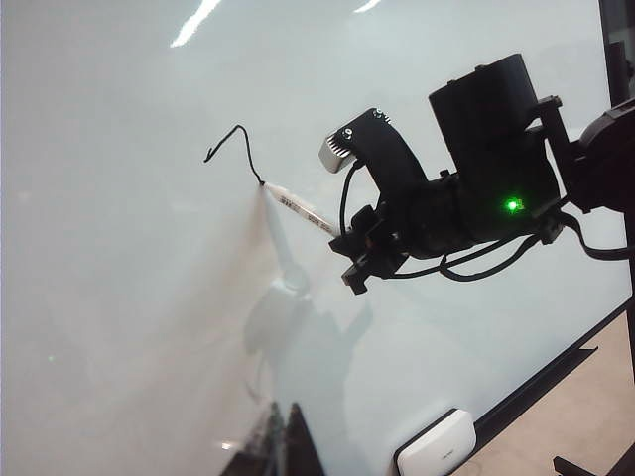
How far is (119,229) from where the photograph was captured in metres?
0.407

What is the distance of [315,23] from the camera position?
0.485 m

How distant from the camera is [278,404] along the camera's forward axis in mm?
503

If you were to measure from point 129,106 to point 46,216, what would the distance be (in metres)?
0.118

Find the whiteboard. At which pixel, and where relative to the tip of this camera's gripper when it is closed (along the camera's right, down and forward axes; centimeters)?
(120, 298), offset (-17.8, 1.7, 31.7)

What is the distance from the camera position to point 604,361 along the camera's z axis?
5.647ft

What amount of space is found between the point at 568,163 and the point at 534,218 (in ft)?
0.131

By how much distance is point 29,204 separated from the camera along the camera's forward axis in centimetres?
37.1

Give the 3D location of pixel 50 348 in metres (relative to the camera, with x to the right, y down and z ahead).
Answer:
(-0.236, 0.094, 0.387)

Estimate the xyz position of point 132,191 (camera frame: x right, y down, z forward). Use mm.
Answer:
(-175, -43, 409)

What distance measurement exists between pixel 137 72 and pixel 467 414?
0.582 meters

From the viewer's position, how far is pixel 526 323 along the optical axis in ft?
2.361

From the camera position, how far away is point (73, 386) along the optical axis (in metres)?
0.398

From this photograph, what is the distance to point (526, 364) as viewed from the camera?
72.7 cm

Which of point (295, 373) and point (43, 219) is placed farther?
point (295, 373)

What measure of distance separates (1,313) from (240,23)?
0.336m

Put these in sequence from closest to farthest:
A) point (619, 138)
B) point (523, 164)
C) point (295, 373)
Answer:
point (619, 138), point (523, 164), point (295, 373)

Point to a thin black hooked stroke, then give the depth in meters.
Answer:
(246, 136), 0.458 meters

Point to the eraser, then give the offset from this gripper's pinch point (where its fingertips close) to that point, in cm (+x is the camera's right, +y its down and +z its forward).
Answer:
(437, 447), offset (15.5, 23.7, 50.1)

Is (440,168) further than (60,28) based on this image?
Yes

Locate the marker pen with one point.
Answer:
[303, 210]
